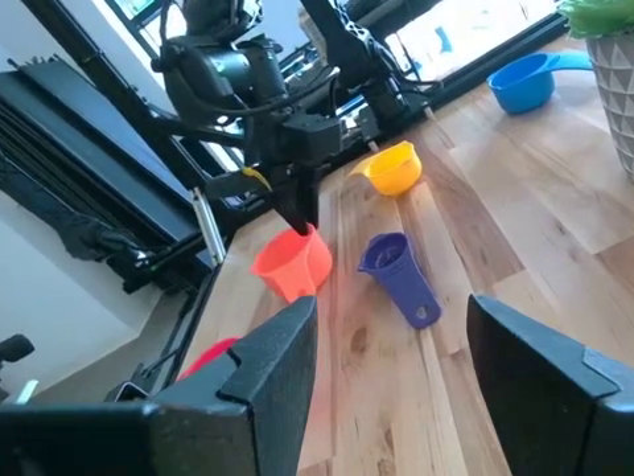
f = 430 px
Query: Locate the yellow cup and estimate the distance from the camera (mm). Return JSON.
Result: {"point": [392, 168], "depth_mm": 573}
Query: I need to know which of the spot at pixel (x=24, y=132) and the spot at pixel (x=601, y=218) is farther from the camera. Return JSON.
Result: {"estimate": "spot at pixel (x=24, y=132)"}
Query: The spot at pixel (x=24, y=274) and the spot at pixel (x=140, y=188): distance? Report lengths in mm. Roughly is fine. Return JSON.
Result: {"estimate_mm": 903}
